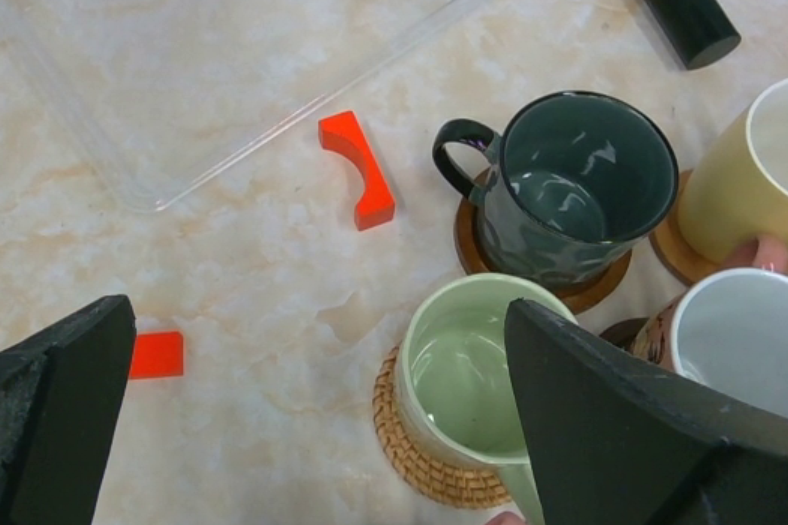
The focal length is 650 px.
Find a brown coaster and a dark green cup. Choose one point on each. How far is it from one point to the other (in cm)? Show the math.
Brown coaster: pixel (455, 486), depth ≈ 35.8 cm
Dark green cup: pixel (575, 195), depth ≈ 41.1 cm
Offset across the image ≈ 18.6 cm
Depth offset = 41.1 − 35.8 = 5.3 cm
Straight-line distance = √(offset across the image² + depth offset²) = √(18.6² + 5.3²) = 19.3 cm
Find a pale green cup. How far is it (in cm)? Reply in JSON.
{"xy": [455, 398], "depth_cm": 37.1}
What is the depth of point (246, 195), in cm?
44.0
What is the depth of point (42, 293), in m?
0.420
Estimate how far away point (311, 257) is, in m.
0.421
